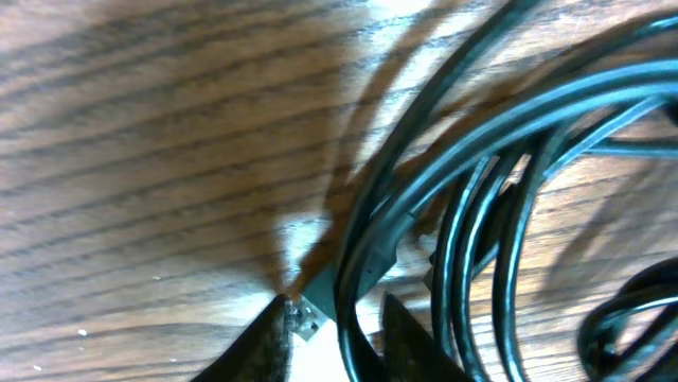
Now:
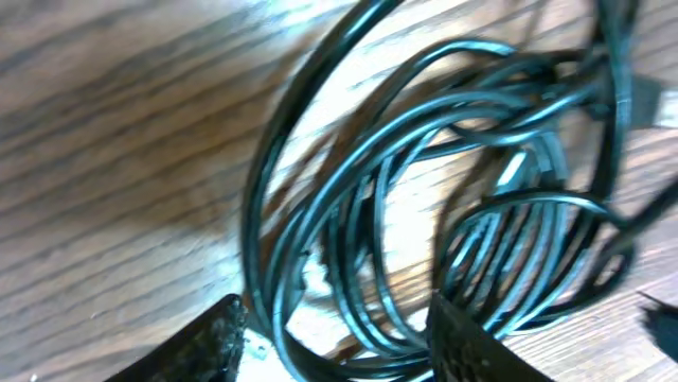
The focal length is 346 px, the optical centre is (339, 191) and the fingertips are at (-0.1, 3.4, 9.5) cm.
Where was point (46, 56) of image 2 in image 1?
out of view
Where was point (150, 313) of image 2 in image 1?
[218, 289]
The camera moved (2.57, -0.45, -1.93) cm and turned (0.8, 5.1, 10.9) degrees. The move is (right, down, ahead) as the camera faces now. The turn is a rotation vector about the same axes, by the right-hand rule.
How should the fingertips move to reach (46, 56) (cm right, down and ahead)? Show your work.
Match in image 1: out of view, so can't triangulate
Estimated depth ≈ 8.3 cm
Right of the camera ≈ -7.2 cm
Down from the camera ≈ -3.3 cm
From the fingertips = (right, down, depth) − fingertips = (-7.2, -3.3, 8.3) − (-0.1, 3.4, 9.5) = (-7.1, -6.7, -1.2) cm
Is that point where the fingertips would close? no
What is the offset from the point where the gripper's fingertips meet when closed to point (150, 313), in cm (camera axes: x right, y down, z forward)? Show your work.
Match in image 1: (218, 289)
Lens distortion: small
Without the rotation = (218, 289) rotated by (-0.8, -5.1, -10.9) degrees = (204, 323)
Shift in x = 204 − 150 = 54 px
Pixels from centre = 204 − 339 = -135 px
Depth = (focal length × move right − pixels from centre × move ahead) ÷ shift = (346 × 2.57 − (-135) × (-1.93)) ÷ 54 = (889.22 − 260.55) ÷ 54 = 628.67 ÷ 54 = 11.6 cm
Right of the camera = (x − centre x) × depth ÷ focal length = (150 − 339) × 11.6 ÷ 346 = -6.3 cm
Down from the camera = (y − centre y) × depth ÷ focal length = (313 − 191) × 11.6 ÷ 346 = 4.1 cm
From the fingertips = (right, down, depth) − fingertips = (-6.3, 4.1, 11.6) − (-0.1, 3.4, 9.5) = (-6.2, 0.7, 2.1) cm
Is that point where the fingertips would close? no
